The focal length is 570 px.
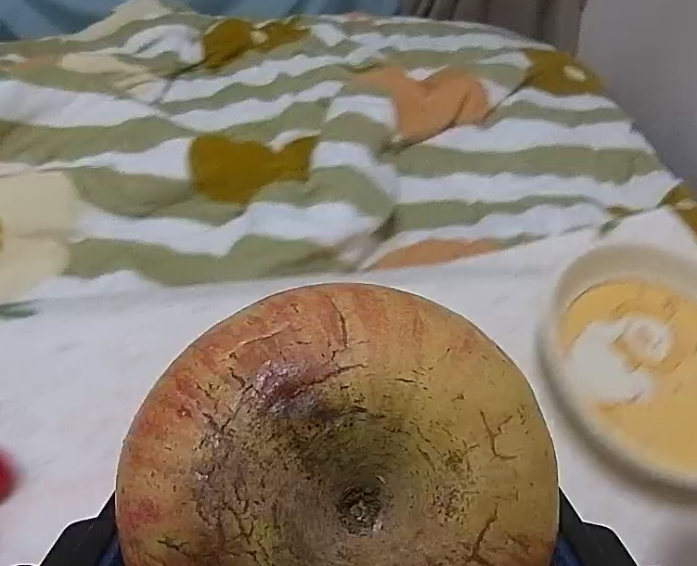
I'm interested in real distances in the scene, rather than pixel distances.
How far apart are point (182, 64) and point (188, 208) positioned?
0.443 metres

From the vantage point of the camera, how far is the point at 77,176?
2.307ft

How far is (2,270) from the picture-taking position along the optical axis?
0.629 m

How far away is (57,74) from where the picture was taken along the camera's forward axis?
824 mm

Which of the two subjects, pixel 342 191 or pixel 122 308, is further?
pixel 342 191

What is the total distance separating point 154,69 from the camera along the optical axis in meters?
0.974

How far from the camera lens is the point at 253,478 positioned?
6.6 centimetres

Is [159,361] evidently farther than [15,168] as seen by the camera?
No

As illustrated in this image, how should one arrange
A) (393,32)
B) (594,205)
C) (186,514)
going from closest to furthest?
1. (186,514)
2. (594,205)
3. (393,32)

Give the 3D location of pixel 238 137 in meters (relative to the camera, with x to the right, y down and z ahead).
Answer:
(-0.167, -0.225, 0.851)

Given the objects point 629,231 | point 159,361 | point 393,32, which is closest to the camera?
point 159,361

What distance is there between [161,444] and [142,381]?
0.925 ft

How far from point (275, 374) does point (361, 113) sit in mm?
780

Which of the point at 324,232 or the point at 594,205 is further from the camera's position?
the point at 594,205

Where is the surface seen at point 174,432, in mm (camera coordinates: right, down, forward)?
(-22, 19, 69)

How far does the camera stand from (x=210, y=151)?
2.419ft

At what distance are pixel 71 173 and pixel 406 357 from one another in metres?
0.752

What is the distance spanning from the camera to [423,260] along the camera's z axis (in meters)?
0.631

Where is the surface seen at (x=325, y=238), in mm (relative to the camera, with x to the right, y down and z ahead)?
(-25, -48, 616)

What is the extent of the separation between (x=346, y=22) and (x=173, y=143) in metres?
0.620

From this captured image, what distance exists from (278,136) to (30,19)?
98.3 cm

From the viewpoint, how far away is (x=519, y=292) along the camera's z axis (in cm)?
39.7

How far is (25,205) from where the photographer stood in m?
0.667
